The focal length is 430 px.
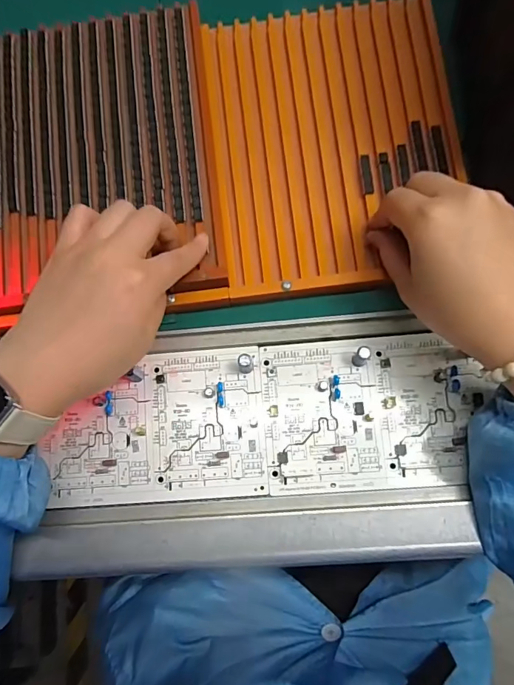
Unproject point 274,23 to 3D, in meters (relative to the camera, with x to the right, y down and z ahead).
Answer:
(0.011, -0.253, 0.399)

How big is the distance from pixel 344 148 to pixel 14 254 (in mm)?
261

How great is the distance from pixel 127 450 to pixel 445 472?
23.3cm

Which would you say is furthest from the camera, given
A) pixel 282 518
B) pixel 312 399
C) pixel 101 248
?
pixel 312 399

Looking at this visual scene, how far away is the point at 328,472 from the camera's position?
30.3 cm

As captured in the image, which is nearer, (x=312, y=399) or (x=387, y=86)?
(x=312, y=399)

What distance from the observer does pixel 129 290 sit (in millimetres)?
235

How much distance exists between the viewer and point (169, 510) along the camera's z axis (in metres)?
0.293

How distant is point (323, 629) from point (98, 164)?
47.2cm

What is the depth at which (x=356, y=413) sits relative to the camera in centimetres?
31.6

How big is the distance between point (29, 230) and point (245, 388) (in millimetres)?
200

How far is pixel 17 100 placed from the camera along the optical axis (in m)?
0.355

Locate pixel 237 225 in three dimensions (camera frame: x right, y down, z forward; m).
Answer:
(-0.017, -0.082, 0.338)

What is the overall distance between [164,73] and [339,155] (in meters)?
0.151

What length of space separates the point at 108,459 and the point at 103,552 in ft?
0.219

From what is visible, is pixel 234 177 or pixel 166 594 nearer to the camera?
pixel 234 177

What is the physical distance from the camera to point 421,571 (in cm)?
44.7

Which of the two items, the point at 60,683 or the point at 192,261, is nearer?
the point at 192,261

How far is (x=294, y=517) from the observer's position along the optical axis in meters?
0.282

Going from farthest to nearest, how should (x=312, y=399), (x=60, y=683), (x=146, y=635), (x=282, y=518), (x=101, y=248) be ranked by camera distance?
(x=60, y=683)
(x=146, y=635)
(x=312, y=399)
(x=282, y=518)
(x=101, y=248)

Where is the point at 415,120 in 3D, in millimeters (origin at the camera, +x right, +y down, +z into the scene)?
(117, -161, 362)

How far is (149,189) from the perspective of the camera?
331 mm

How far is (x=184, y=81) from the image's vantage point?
1.200ft
